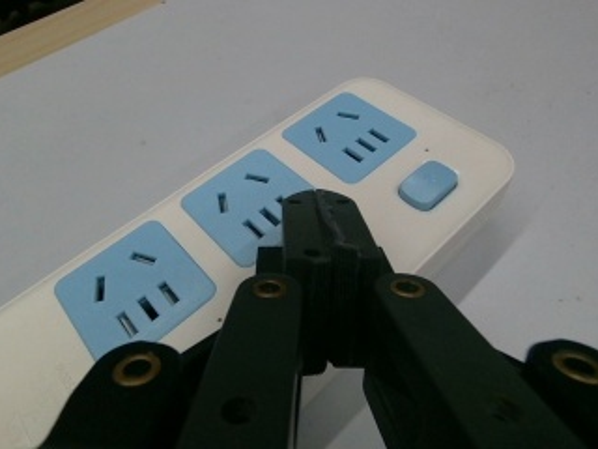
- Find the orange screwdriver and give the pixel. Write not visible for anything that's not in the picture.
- not visible
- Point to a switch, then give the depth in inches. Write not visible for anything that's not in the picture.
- column 428, row 184, 4.8 in
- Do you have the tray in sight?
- No
